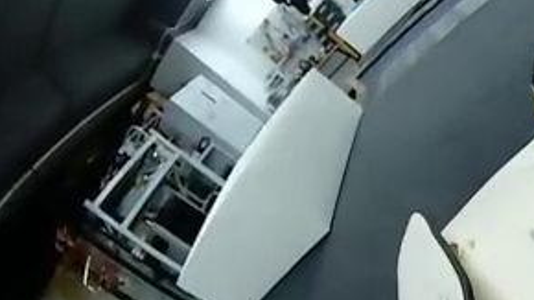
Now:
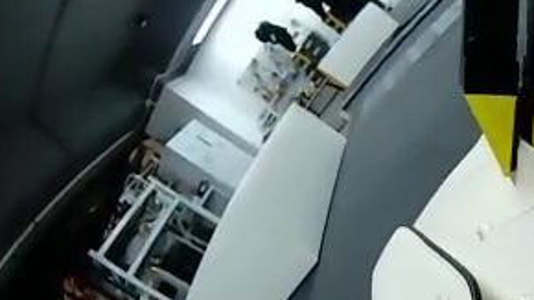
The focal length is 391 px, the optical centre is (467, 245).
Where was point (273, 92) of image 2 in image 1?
[282, 54]
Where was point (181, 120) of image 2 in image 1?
[187, 75]
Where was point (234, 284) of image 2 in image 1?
[238, 249]
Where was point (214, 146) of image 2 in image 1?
[218, 103]
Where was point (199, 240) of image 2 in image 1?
[196, 196]
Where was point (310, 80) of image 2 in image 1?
[321, 44]
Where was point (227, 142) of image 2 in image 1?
[231, 100]
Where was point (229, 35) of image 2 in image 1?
out of view
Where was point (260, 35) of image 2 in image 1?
out of view
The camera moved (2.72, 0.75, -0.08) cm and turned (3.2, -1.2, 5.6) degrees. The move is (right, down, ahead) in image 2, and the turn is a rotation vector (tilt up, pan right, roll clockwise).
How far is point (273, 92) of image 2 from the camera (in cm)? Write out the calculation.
Same point in image 1: (282, 54)
Lens distortion: too large to triangulate
Depth by eye ≈ 460.7 cm
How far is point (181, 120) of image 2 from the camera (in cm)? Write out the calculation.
Same point in image 1: (187, 75)
Lens distortion: too large to triangulate
Depth by eye ≈ 403.9 cm
